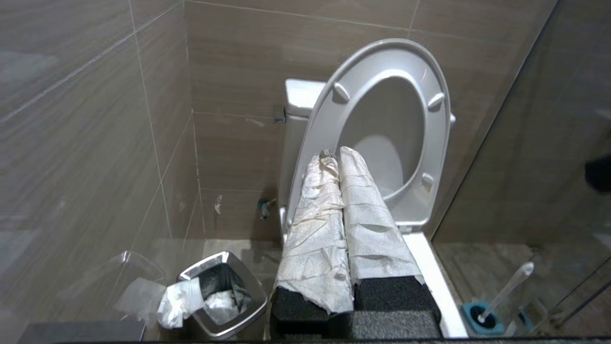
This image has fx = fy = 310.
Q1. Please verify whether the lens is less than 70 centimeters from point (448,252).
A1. No.

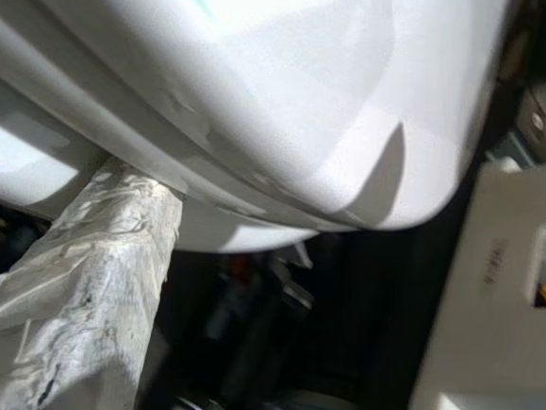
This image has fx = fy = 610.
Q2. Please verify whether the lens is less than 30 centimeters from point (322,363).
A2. No.

